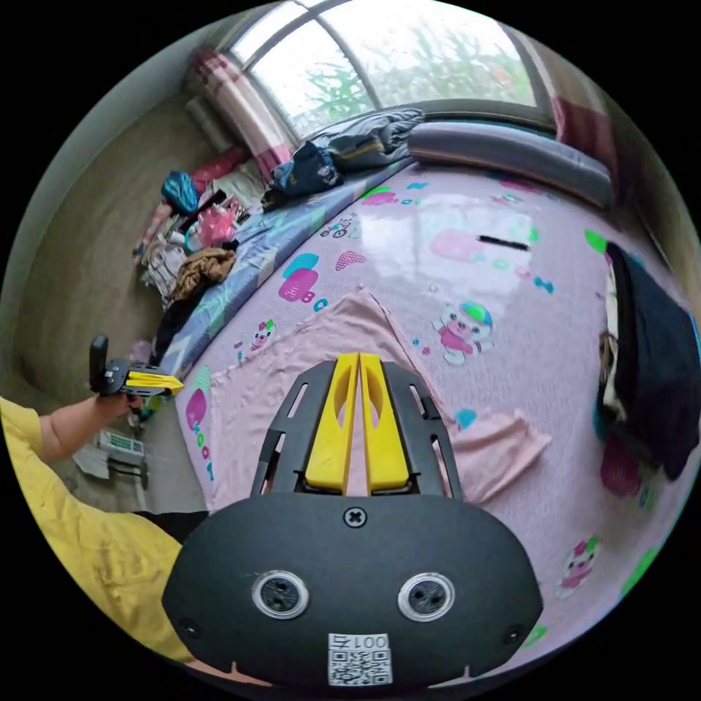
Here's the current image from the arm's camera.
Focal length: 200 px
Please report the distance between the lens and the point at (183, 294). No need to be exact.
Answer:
39 inches
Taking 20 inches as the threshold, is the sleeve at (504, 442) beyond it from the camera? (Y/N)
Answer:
N
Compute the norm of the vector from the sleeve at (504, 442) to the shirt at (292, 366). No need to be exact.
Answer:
23 inches
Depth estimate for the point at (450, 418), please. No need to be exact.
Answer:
15 inches
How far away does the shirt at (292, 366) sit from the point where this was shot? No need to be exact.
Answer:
24 inches
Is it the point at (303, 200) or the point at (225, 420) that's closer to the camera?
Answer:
the point at (225, 420)
